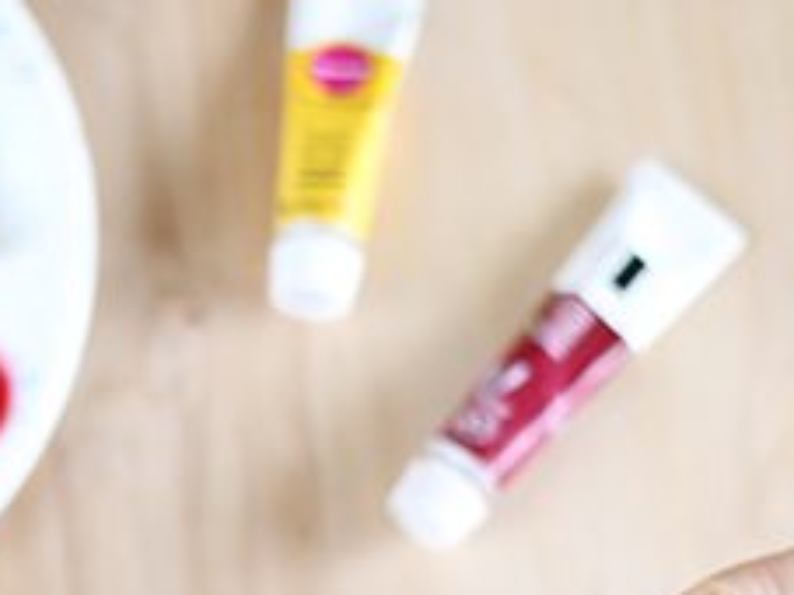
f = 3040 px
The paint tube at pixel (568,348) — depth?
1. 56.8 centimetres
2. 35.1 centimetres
1.

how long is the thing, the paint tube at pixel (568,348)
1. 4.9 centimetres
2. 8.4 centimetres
2.

